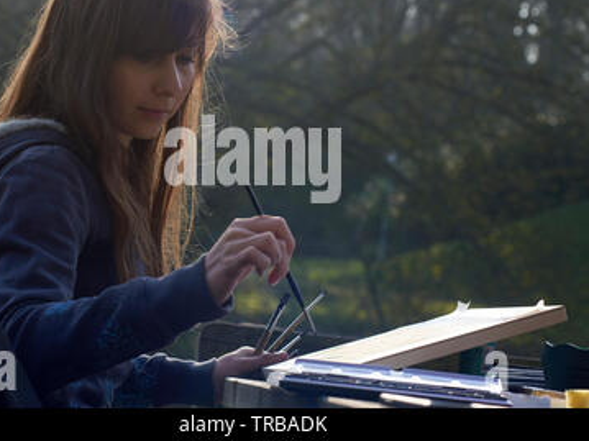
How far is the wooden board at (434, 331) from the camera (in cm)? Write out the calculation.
Edges: (301, 357), (566, 310)
Real span ~ 32.4 cm
Span in pixels = sqrt((566 - 301)**2 + (357 - 310)**2) = 269 px
Focal length ~ 2400 px
Depth = focal length * real span / span in pixels = 2400 * 32.4 / 269 = 289.1 cm
